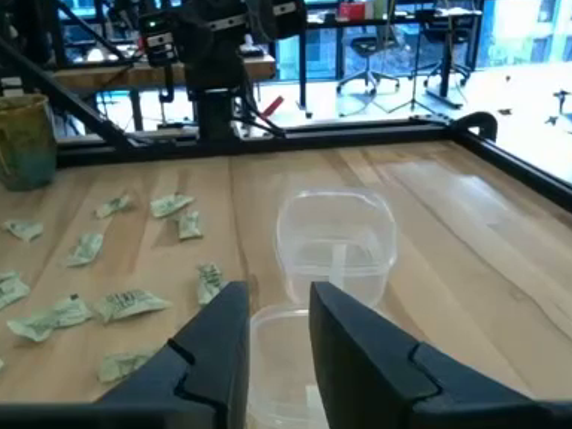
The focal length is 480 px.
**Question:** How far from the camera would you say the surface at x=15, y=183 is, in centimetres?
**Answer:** 60.1 centimetres

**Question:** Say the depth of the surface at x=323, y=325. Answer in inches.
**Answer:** 3.6 inches

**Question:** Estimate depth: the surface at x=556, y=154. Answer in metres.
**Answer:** 3.254 metres

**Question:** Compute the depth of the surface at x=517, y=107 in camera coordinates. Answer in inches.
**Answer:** 159.6 inches

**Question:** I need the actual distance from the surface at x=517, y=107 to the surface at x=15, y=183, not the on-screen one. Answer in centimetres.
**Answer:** 416.7 centimetres

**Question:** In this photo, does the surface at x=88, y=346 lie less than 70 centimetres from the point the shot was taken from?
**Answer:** yes

